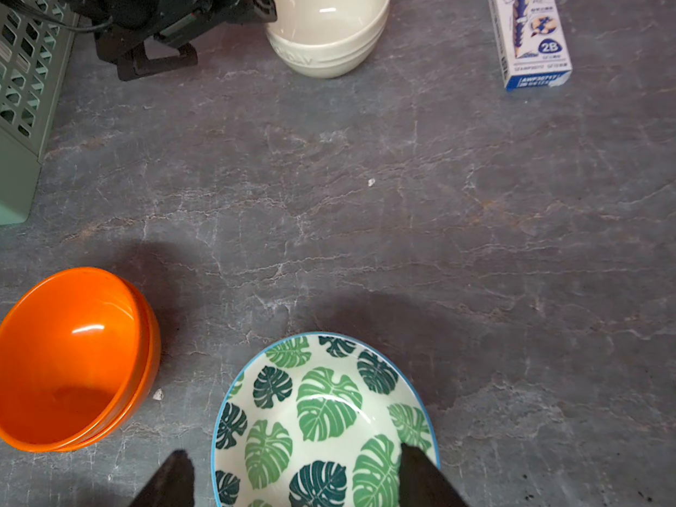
Operator: Could you work out how far sideways the hand needs to shift to line up with the leaf-print bowl at x=317, y=451? Roughly is fine.
Robot: Something like 17 mm right.
Operator: if the hand moves 200 mm straight ahead, does it still fall short of the leaf-print bowl at x=317, y=451
Robot: No.
